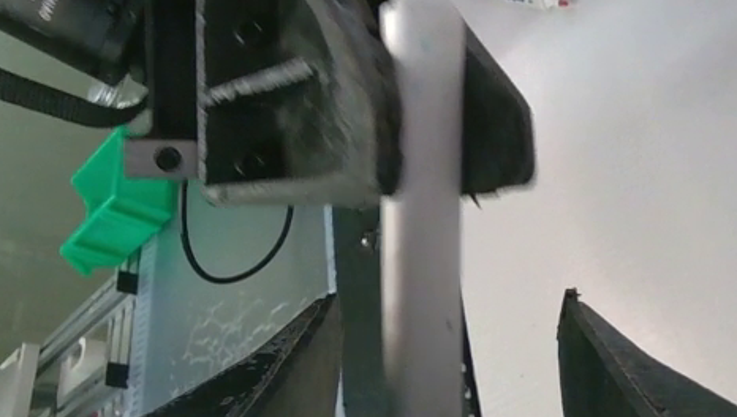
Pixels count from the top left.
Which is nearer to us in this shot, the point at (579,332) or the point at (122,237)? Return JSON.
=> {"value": "point at (579,332)"}
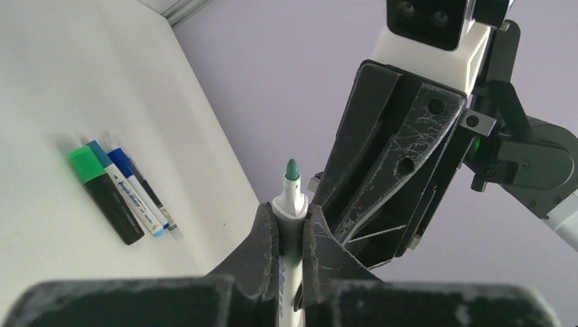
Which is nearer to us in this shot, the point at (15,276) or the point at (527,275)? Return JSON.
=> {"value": "point at (15,276)"}
